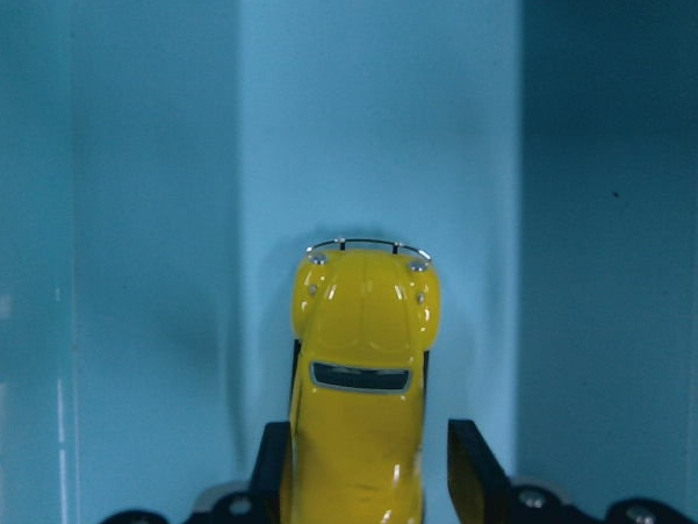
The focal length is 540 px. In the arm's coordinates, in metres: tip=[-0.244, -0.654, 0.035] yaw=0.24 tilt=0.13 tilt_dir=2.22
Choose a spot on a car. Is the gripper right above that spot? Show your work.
Car: pixel (361, 373)
Spot straight below the gripper: (369, 454)
Offset right in the picture ~ -0.002 m
Offset up in the picture ~ 0.025 m
Picture right, in the arm's axes = (cos(yaw), sin(yaw)) = (cos(0.24), sin(0.24)) = (0.971, 0.238)
Picture up, in the arm's axes = (-sin(yaw), cos(yaw)) = (-0.238, 0.971)
Move = offset right * picture right + offset up * picture up = -0.002 * (0.971, 0.238) + 0.025 * (-0.238, 0.971) = (-0.008, 0.024) m
New position = tip + move = (-0.244, -0.654) + (-0.008, 0.024) = (-0.252, -0.630) m
Distance to move = sqrt((-0.008)**2 + 0.024**2) = 0.025 m
Lined up (within 0.02 m)? 0.025 >= 0.02, so no
